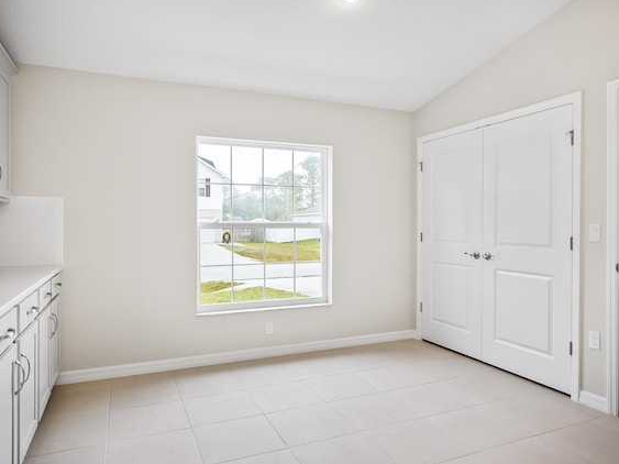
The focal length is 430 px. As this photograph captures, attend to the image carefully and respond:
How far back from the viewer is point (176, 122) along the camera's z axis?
3.54 metres

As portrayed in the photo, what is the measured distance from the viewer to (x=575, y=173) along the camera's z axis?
295cm

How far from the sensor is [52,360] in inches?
112

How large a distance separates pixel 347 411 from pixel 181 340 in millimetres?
1554

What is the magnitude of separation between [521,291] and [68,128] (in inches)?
144

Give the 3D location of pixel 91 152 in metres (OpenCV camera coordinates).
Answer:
(-1.66, -0.61, 3.28)

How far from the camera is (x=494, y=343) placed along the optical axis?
3598 millimetres

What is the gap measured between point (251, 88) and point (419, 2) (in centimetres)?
155

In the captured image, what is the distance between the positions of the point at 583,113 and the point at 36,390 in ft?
12.3

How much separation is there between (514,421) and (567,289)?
1.01m

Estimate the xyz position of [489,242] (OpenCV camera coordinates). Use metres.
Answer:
(1.51, 0.09, 3.63)

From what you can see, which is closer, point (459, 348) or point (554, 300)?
point (554, 300)

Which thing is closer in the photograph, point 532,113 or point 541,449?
point 541,449

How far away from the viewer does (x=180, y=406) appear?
2.85 meters

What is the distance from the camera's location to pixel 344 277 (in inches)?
167

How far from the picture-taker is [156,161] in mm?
3478

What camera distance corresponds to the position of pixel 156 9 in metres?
2.69

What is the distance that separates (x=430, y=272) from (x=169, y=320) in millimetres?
2509

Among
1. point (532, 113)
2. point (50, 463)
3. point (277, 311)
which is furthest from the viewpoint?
point (277, 311)

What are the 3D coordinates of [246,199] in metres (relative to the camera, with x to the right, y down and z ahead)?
(-0.56, -0.29, 3.87)

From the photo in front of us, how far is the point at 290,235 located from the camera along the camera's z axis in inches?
160

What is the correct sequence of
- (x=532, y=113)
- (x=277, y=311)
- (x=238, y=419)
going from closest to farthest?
(x=238, y=419) → (x=532, y=113) → (x=277, y=311)

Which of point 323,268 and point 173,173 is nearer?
point 173,173
